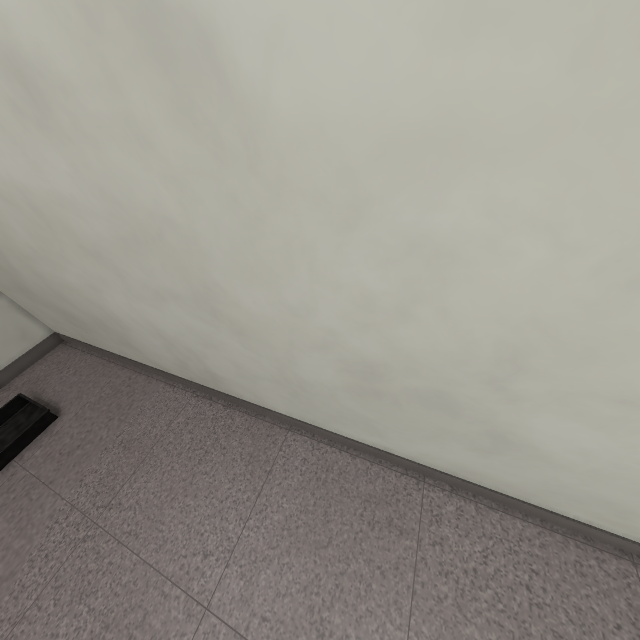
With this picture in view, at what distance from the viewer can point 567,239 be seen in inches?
11.02

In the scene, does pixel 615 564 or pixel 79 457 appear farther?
pixel 79 457

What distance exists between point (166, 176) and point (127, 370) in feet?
5.222

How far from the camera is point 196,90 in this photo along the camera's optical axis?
0.315 metres

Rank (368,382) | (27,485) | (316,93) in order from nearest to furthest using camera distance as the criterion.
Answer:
1. (316,93)
2. (368,382)
3. (27,485)

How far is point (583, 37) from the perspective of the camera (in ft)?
0.617

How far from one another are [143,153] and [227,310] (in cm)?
36.3

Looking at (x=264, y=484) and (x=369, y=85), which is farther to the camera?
(x=264, y=484)

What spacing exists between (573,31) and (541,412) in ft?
1.843

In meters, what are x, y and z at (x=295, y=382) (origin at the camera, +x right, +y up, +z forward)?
(-0.083, -0.211, 0.841)

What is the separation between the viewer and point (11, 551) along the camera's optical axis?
99.1 centimetres

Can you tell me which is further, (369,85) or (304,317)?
(304,317)

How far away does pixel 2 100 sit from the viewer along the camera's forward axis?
447 mm

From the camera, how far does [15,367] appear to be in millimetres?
1653

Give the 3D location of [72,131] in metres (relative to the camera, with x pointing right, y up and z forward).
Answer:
(-0.433, 0.330, 0.437)

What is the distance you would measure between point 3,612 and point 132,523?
426 millimetres

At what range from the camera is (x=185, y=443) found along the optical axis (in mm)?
1200

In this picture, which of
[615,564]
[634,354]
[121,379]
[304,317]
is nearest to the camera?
[634,354]

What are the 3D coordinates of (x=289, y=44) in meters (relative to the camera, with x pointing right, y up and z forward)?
(-0.031, 0.278, 0.252)

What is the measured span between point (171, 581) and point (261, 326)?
3.226 ft

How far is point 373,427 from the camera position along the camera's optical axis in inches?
33.97

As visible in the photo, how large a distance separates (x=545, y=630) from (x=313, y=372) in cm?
96.3

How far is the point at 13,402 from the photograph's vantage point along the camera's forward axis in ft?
4.699
